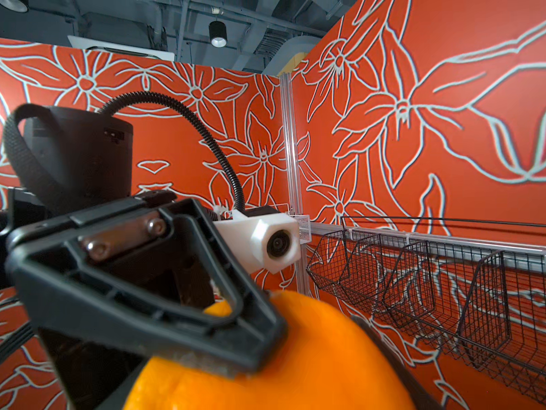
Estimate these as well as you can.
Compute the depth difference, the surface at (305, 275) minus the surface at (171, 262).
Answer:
79.8 centimetres
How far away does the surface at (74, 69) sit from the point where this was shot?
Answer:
61.0 centimetres
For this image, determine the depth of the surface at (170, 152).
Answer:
71.8 centimetres
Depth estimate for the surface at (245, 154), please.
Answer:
82.3 centimetres
